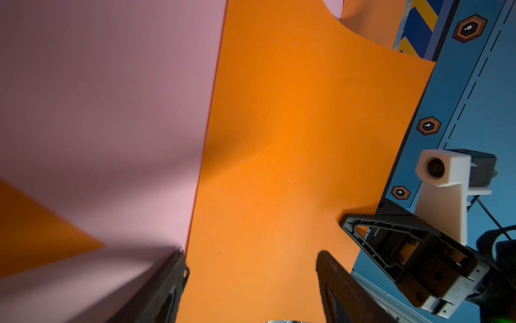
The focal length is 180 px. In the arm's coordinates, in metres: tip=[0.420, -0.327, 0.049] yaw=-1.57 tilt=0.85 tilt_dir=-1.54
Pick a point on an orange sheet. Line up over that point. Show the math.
Orange sheet: at (316, 94)
Spot straight below the gripper: (217, 230)
Offset right in the image ~ 0.092 m
Offset up in the image ~ 0.069 m
Image right, in the arm's axes = (cos(yaw), sin(yaw)) = (cos(-1.57), sin(-1.57)) = (0.001, -1.000)
Image up, in the arm's axes = (-sin(yaw), cos(yaw)) = (1.000, 0.001)
Move = offset right * image right + offset up * image up = 0.092 * (0.001, -1.000) + 0.069 * (1.000, 0.001) = (0.069, -0.092) m
New position = tip + move = (0.420, -0.327) + (0.069, -0.092) = (0.489, -0.419) m
Distance to move = sqrt(0.069**2 + (-0.092)**2) = 0.115 m
Already lined up (within 0.02 m)? 0.115 >= 0.02, so no
